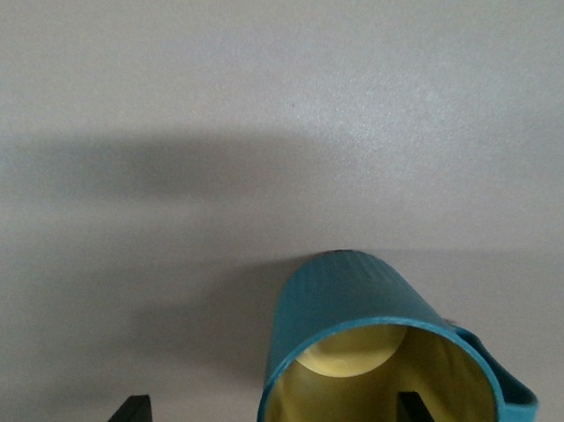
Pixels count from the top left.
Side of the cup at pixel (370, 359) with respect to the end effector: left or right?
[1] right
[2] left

1

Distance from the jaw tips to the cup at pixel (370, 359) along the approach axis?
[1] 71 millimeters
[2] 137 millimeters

1

